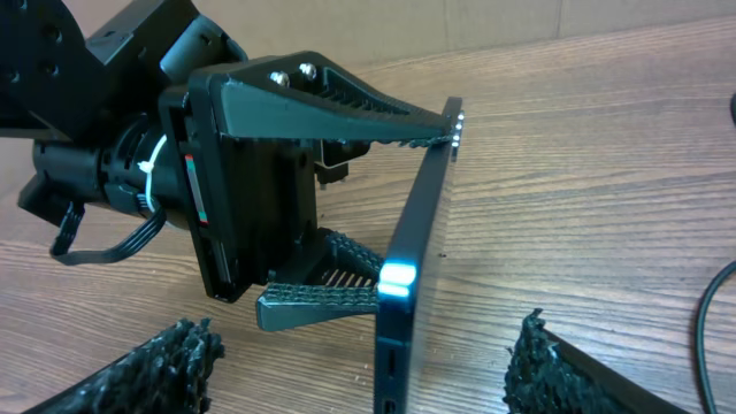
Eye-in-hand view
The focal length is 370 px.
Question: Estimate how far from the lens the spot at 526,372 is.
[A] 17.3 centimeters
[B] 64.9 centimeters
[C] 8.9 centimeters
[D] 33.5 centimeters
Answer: [C] 8.9 centimeters

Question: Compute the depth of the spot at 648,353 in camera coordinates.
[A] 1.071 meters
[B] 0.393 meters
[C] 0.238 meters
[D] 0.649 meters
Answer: [C] 0.238 meters

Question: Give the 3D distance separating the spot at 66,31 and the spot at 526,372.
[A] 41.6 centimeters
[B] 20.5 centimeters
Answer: [B] 20.5 centimeters

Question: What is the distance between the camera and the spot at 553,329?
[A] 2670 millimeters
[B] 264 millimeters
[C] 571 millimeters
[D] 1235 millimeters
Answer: [B] 264 millimeters

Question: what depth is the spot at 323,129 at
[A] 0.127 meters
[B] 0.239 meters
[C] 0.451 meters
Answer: [A] 0.127 meters

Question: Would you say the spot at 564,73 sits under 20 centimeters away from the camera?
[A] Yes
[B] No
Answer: [B] No

